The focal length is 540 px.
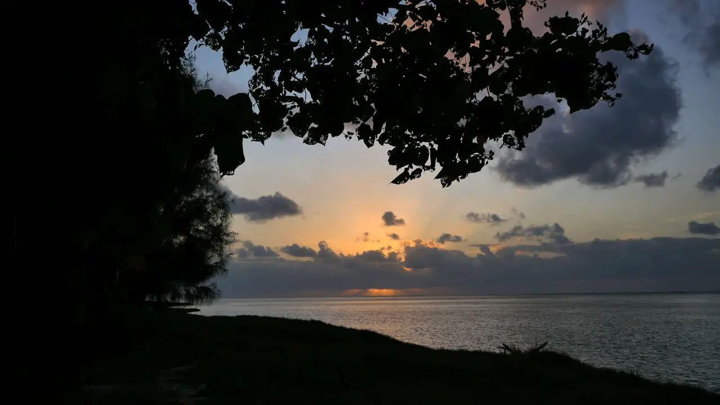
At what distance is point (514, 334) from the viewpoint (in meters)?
68.3

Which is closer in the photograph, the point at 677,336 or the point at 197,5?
the point at 197,5

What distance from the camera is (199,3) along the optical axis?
4594mm

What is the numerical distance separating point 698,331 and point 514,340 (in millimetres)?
29467

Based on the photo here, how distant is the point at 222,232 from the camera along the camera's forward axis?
3703cm

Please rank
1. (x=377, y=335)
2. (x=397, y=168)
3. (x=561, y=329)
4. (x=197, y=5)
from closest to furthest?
(x=197, y=5) → (x=397, y=168) → (x=377, y=335) → (x=561, y=329)

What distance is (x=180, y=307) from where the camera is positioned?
61.9 meters

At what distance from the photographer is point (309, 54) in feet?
16.3

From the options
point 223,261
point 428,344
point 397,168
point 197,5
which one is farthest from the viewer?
point 428,344

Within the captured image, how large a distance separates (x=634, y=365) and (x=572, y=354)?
22.0 ft

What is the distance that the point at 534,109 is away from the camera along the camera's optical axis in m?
4.84

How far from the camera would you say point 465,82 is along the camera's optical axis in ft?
14.3

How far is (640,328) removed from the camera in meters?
75.5

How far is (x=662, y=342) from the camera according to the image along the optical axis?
55.4 meters

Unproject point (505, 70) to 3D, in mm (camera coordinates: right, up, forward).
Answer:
(1322, 1195, 4887)

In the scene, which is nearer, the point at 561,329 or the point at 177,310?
the point at 177,310

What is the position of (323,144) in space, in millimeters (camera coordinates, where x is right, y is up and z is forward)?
(-348, 551, 5102)

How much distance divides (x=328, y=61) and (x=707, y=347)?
58.0 meters

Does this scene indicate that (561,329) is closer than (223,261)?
No

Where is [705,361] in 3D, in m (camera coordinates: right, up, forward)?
(26.29, -12.13, 41.03)

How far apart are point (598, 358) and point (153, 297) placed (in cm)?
3436

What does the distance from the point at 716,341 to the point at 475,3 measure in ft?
215

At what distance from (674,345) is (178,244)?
47187 millimetres
